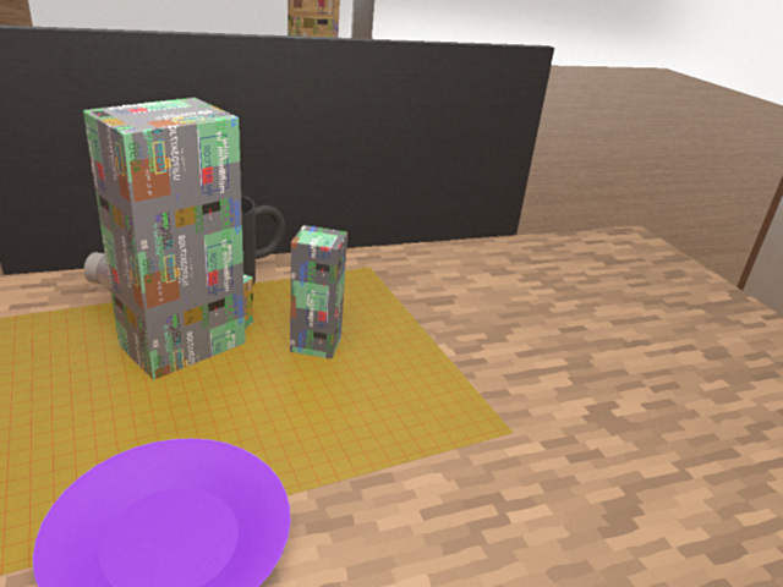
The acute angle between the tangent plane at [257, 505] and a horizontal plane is 26 degrees.
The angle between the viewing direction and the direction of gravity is 60 degrees.
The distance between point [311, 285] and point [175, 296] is 4.3 inches.
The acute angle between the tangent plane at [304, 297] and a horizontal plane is 90 degrees.
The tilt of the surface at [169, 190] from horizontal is 90 degrees.
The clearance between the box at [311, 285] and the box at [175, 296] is 1.7 inches.
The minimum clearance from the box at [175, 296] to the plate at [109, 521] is 3.7 inches.
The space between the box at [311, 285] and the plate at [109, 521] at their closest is 5.6 inches.
